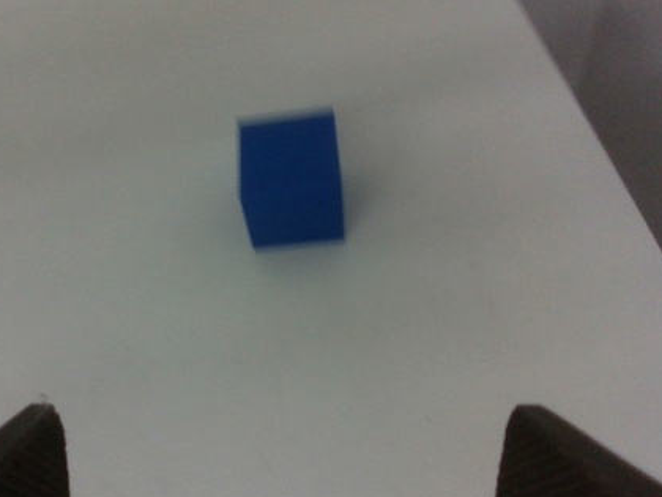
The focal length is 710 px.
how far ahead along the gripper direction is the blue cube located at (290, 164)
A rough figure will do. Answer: Roughly 24 centimetres.
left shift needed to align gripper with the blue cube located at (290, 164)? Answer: Nope.
